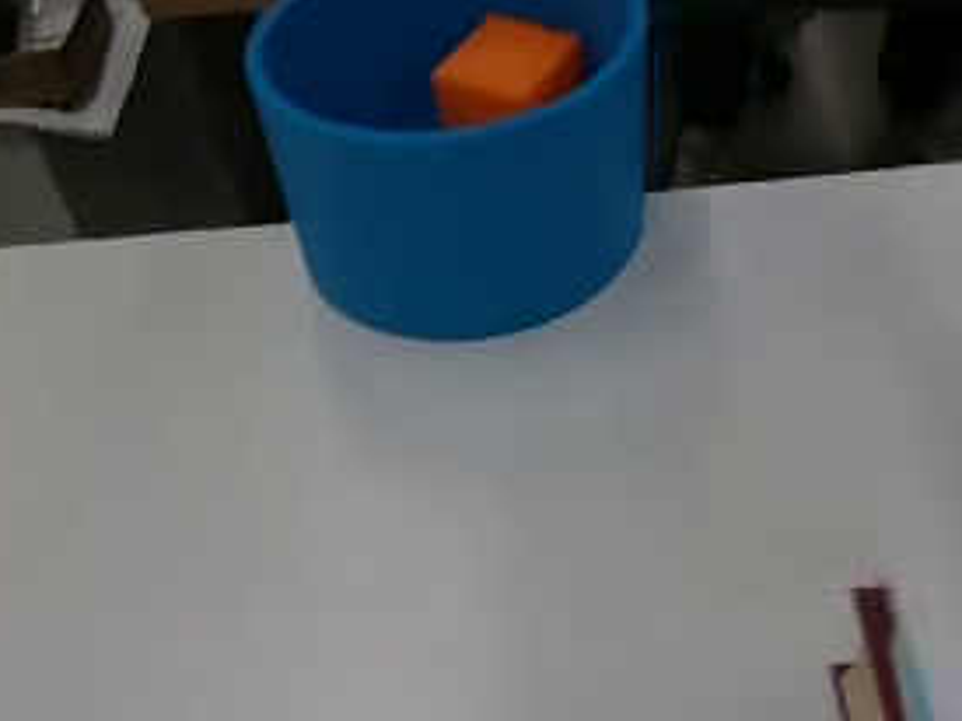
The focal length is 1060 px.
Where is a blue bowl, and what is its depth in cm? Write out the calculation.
Location: (463, 204)
Opposite edges: (267, 140), (645, 140)
Size in pixels = 645 − 267 = 378 px
Actual size ≈ 15.3 cm
Distance = focal length × actual size / size in pixels = 1060 × 15.3 / 378 = 42.9 cm
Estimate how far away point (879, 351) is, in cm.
42.7
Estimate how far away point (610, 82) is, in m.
0.400
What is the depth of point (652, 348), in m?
0.439
